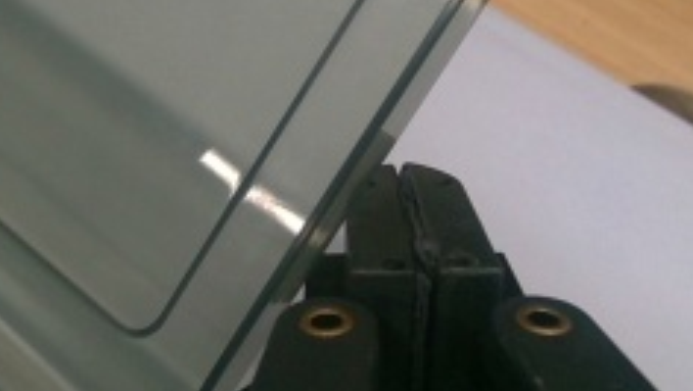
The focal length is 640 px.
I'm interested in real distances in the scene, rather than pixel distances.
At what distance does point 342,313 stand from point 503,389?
0.062ft

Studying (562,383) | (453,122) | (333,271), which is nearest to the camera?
(562,383)

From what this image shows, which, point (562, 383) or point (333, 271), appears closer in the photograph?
point (562, 383)

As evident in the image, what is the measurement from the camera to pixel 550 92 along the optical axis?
0.18 m

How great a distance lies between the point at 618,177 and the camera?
0.555 ft

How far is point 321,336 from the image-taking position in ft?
0.22

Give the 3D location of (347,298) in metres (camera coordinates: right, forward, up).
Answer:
(0.000, 0.078, -0.012)

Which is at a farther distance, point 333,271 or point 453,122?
point 453,122

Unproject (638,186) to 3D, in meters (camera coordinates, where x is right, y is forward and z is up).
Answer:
(0.077, 0.169, 0.002)

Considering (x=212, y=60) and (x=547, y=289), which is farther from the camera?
(x=212, y=60)

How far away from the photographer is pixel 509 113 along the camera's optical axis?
0.18 meters

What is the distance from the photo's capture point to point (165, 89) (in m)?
0.17

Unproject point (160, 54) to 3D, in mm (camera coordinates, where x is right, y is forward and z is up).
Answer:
(-52, 176, 39)

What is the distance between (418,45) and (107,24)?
0.292 ft

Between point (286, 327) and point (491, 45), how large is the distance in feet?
0.46

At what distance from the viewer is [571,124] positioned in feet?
0.58

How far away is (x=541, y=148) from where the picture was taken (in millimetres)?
171

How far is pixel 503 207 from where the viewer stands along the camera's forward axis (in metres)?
0.16

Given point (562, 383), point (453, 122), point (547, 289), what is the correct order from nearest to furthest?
point (562, 383) < point (547, 289) < point (453, 122)

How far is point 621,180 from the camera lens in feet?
0.55

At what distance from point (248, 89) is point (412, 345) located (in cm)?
11.1

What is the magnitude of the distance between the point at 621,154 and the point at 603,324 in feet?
0.17
